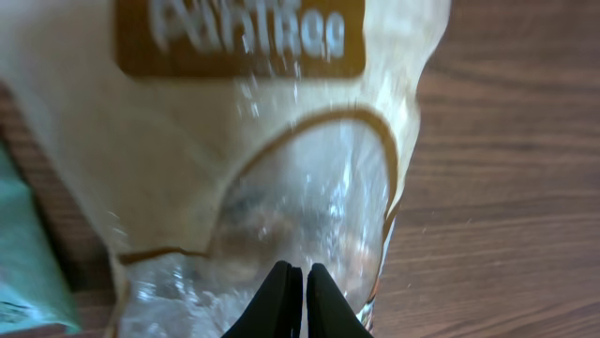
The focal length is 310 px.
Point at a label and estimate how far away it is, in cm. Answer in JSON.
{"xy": [184, 38], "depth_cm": 10.2}
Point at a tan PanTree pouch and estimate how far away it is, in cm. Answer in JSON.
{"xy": [221, 111], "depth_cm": 11.3}
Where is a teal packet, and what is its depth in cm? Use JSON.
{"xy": [36, 299], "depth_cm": 10.5}
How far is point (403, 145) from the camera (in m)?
0.137
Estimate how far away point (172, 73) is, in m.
0.106
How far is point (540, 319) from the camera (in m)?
0.221
